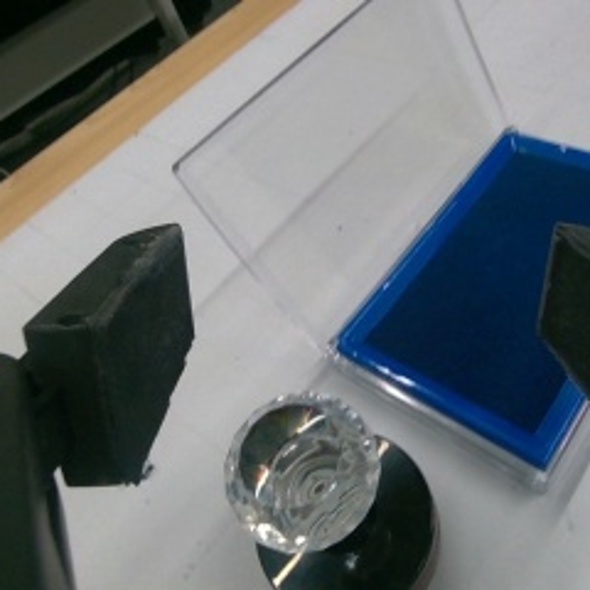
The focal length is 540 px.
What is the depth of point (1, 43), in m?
1.395
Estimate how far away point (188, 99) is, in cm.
36.4
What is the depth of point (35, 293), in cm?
27.8
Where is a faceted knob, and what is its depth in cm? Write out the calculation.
Location: (301, 470)
Edge pixels: (248, 527), (357, 417)
Apparent size = √((357 - 248)² + (527 - 417)²) = 155 px
True size ≈ 3.2 cm
Distance = focal length · true size / apparent size = 540 · 3.2 / 155 = 11.1 cm
